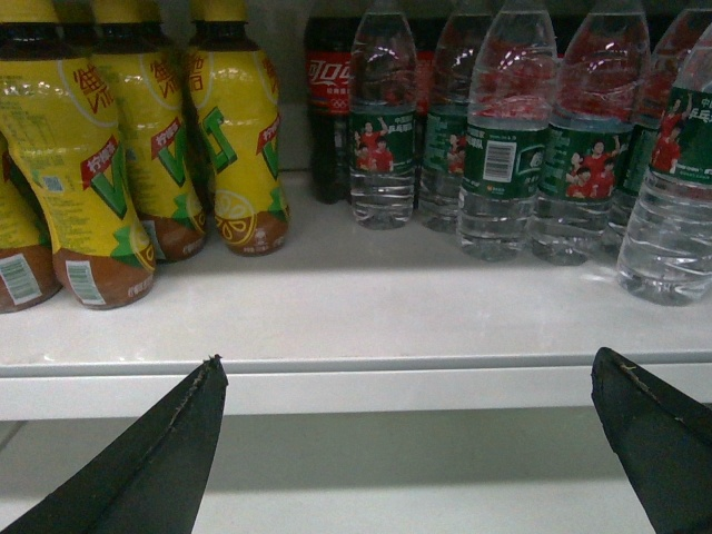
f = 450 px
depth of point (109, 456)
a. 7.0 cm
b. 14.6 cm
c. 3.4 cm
a.
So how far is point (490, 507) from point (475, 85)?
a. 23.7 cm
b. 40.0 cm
b.
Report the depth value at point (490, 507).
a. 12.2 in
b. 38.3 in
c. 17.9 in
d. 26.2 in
c.
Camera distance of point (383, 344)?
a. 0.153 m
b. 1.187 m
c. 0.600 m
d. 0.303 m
d.
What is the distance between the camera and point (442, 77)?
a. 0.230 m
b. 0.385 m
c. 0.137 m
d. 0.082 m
b.
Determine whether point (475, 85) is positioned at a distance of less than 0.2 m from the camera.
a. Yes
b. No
b.
